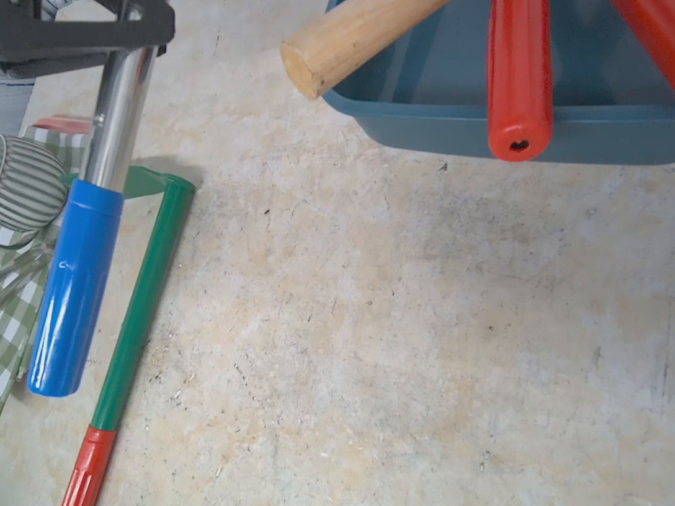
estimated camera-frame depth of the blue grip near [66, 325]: 206 mm.
